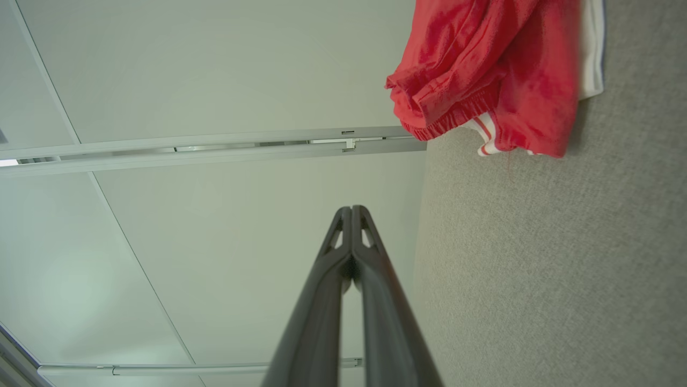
Relative to the point at column 603, row 127, how far back does the point at column 57, row 39 sit? Answer in m. Tell me briefly.
=> Just about 0.341 m.
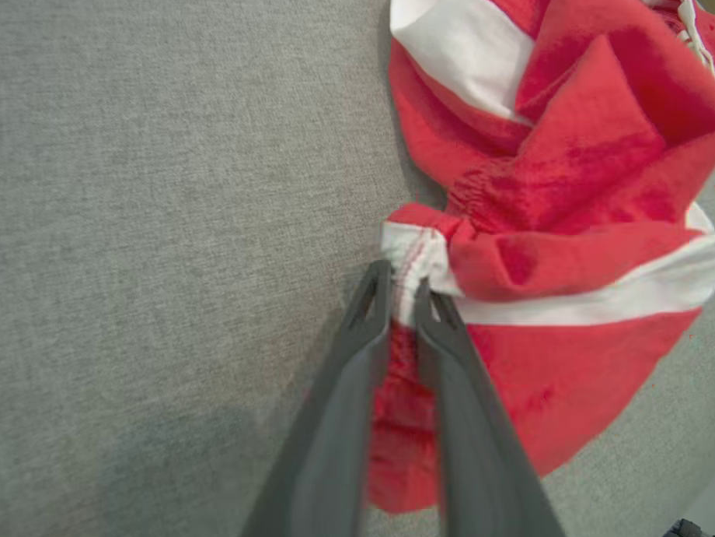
Relative to the point at column 171, row 233, how far back does the point at column 647, row 452 sit? Answer in m. Tell me briefly.
=> Just about 0.046 m.
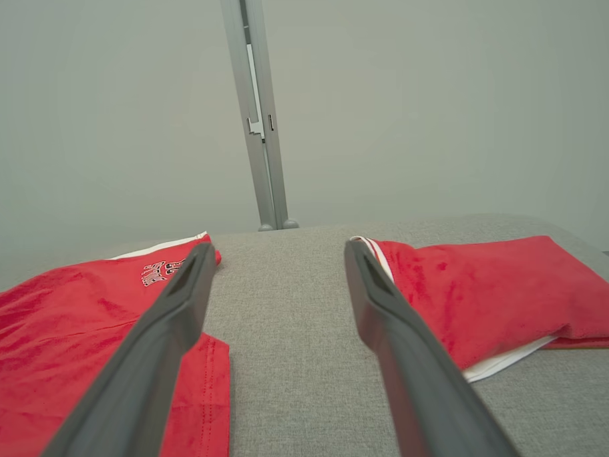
Relative to the shorts at column 41, row 333, how far back does the point at column 328, row 135 sit? Answer in m. Tell me briefly.
=> Just about 0.355 m.
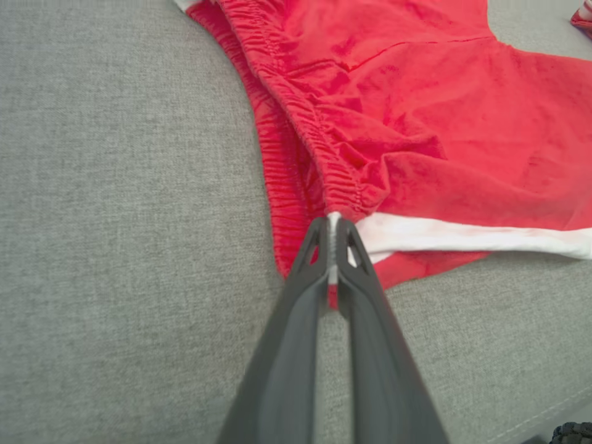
Relative to the point at column 108, row 398, how far back does the elastic waistband at column 299, row 124 sit? Answer in m. Tell me briefly.
=> Just about 0.034 m.
